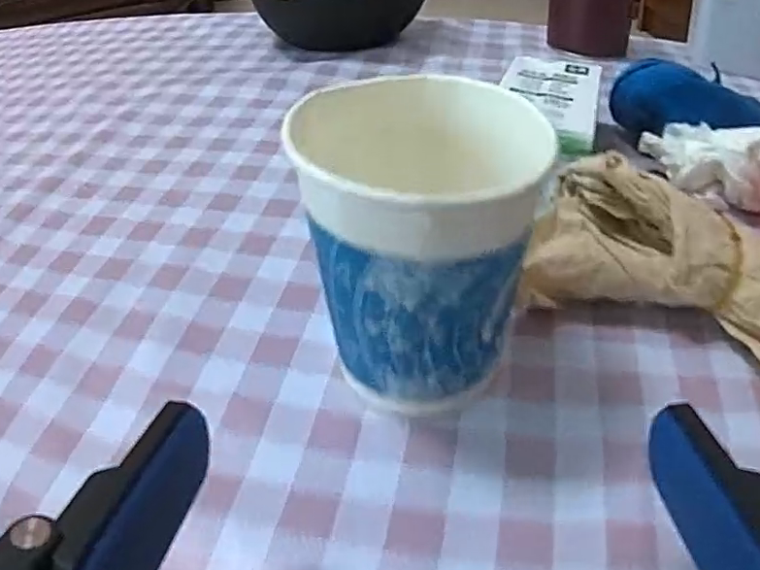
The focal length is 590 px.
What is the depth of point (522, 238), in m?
0.139
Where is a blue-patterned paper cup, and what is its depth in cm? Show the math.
Position in the image: (420, 174)
Edge pixels: (403, 76), (484, 385)
Size in pixels = sqrt((484 - 403)^2 + (385 - 76)^2) = 319 px
True size ≈ 9.3 cm
Distance from the camera = focal length * true size / size in pixels = 590 * 9.3 / 319 = 17.2 cm
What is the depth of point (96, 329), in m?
0.197
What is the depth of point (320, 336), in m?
0.199
